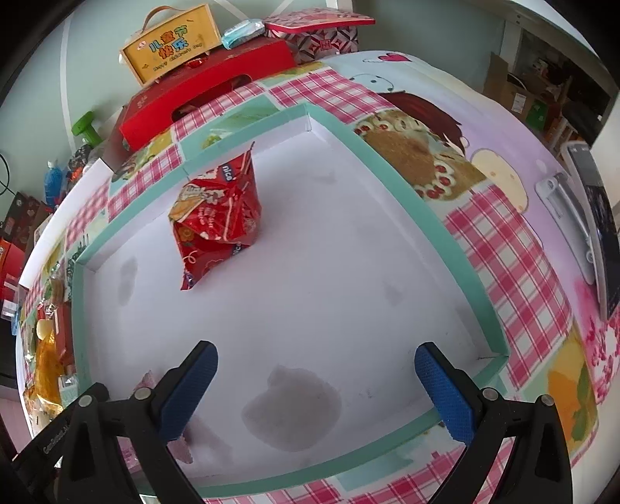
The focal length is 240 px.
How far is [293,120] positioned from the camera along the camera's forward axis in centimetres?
16.9

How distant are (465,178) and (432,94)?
0.466 ft

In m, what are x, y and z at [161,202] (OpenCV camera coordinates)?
(-0.136, -0.063, 0.173)

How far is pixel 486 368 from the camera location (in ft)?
0.306

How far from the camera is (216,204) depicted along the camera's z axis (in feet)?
0.379

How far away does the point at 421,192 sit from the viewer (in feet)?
0.489

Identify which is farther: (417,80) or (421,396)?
(417,80)

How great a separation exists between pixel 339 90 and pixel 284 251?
0.210 metres

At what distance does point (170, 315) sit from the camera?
0.147 meters

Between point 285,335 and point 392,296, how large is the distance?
64 mm

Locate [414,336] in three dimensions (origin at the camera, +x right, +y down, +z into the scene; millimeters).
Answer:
(55, 35, 119)

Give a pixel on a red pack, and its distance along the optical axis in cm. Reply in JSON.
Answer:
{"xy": [215, 217], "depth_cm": 11.7}

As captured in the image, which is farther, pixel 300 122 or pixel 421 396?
pixel 300 122

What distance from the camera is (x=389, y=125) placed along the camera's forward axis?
0.175m

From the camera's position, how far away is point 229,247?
5.43 inches

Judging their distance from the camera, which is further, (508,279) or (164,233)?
(164,233)

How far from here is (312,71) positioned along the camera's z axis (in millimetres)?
226

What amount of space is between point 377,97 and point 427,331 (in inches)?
9.13
